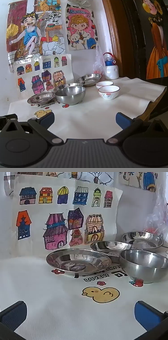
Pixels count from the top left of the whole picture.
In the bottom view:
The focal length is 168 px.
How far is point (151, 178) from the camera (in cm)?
64.8
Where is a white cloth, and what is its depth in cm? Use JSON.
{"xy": [56, 320], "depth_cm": 23.6}
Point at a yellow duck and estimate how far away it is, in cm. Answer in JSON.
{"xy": [101, 294], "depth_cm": 31.4}
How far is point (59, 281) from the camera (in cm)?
35.1
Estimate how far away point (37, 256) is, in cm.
47.9
